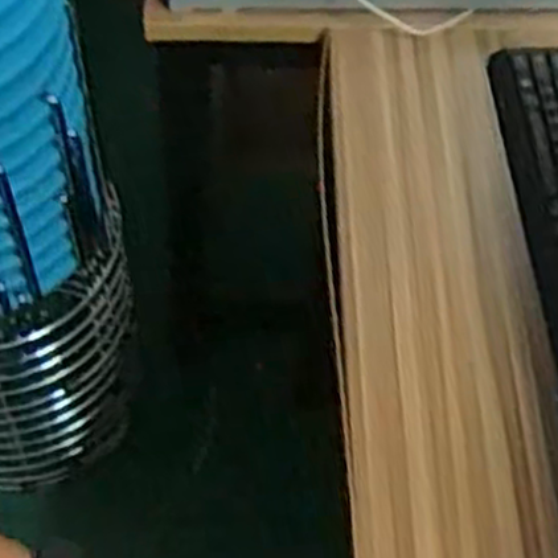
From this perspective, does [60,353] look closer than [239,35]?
No

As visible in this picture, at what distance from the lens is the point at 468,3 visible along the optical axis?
3.713 feet

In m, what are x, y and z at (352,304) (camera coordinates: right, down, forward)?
(0.075, 0.026, 1.054)

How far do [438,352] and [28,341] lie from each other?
59.2 cm

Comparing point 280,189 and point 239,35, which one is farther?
point 280,189

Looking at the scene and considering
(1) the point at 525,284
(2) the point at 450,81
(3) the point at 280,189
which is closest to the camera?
(1) the point at 525,284

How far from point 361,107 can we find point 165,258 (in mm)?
556

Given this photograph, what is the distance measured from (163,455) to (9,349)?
439 mm

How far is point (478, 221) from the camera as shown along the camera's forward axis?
102.5 cm

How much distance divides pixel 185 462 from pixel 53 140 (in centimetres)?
70.7

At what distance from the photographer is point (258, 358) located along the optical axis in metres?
1.64

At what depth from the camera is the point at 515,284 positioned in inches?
37.83

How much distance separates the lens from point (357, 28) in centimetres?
112.2

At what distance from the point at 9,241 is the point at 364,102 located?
1.452ft

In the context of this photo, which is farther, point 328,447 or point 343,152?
point 328,447

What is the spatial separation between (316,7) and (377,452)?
49.6 centimetres

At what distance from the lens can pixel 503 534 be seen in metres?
0.82

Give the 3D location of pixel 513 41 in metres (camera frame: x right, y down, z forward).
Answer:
(0.254, -0.257, 1.134)

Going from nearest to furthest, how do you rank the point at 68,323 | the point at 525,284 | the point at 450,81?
the point at 525,284 → the point at 450,81 → the point at 68,323

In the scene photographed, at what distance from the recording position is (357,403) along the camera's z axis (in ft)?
3.25

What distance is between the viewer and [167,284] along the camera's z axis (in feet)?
5.25

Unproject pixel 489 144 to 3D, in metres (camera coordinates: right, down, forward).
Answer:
(0.211, -0.134, 1.044)

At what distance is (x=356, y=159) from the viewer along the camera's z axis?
1.11 m
